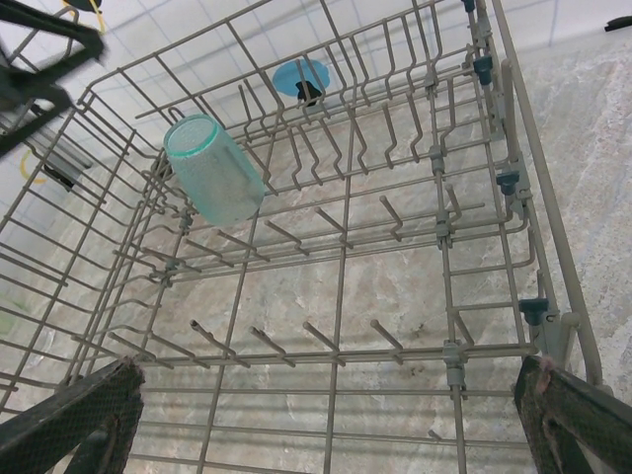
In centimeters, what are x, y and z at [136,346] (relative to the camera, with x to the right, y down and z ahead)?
(-21.3, 12.6, 44.7)

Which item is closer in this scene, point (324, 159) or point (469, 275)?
point (469, 275)

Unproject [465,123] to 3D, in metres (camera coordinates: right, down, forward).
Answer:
(0.156, -0.122, 0.412)

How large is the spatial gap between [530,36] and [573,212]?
0.838 feet

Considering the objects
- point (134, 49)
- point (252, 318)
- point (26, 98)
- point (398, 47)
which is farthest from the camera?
point (134, 49)

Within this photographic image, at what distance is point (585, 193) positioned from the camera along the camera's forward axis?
0.317 metres

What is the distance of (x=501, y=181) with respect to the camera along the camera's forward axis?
0.226 m

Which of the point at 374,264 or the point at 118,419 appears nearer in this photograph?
the point at 118,419

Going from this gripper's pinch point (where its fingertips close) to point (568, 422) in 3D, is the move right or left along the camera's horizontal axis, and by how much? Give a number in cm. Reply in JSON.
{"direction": "right", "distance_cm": 4.6}

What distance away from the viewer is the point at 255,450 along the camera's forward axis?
320mm

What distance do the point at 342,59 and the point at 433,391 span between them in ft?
1.395

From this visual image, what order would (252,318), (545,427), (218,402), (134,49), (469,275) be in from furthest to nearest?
(134,49)
(252,318)
(218,402)
(469,275)
(545,427)

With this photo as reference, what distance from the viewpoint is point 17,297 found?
63.5 centimetres

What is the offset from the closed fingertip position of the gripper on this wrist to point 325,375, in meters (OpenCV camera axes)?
(0.003, 0.084, 0.236)

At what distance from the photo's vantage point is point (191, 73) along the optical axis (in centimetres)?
58.8

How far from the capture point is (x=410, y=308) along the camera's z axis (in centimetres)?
33.0

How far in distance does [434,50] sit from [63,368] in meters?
0.613

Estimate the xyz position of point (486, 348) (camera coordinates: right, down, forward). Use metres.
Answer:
(0.109, 0.072, 0.251)

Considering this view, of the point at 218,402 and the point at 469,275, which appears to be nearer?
the point at 469,275

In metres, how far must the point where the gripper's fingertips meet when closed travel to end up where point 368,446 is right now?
0.228

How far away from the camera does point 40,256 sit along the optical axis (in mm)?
678

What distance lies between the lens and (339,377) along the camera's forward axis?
1.065ft

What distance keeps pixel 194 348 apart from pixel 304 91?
39.2 centimetres

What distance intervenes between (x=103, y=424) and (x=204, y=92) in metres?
0.555

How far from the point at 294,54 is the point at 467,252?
336 millimetres

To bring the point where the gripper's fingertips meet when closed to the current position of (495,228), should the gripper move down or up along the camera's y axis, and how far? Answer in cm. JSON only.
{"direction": "up", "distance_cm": 4.3}

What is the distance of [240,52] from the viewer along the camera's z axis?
541 millimetres
